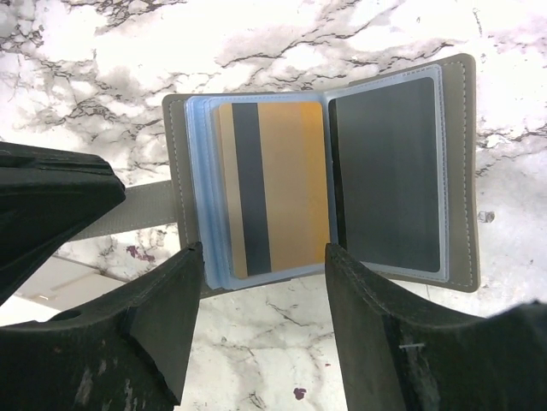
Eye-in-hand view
### At what distance from the camera does pixel (349, 249) appear? Tell me briefly.
Its depth is about 17.9 cm.

### closer to camera: pixel (344, 93) or pixel (1, 253)? Tell me briefly.
Pixel (1, 253), it seems.

### Does pixel (79, 223) lie beyond 5 cm of the camera?
yes

### distance pixel (269, 151) and pixel (1, 253)
Tell me briefly.
Approximately 11.1 cm.

